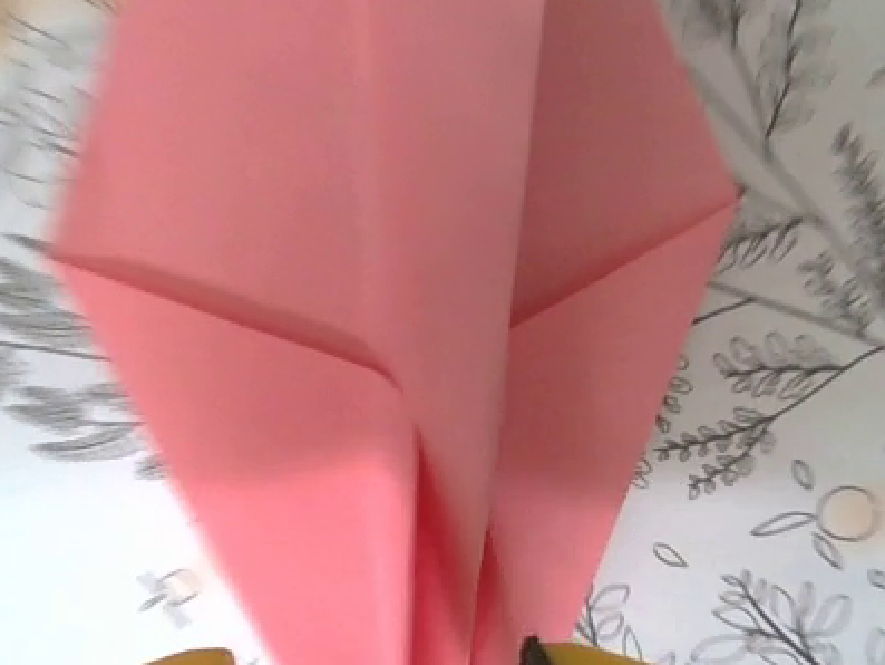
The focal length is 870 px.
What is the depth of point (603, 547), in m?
0.134
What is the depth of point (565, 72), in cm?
10.8
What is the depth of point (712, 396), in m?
0.134
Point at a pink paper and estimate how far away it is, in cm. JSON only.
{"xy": [400, 201], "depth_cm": 11.3}
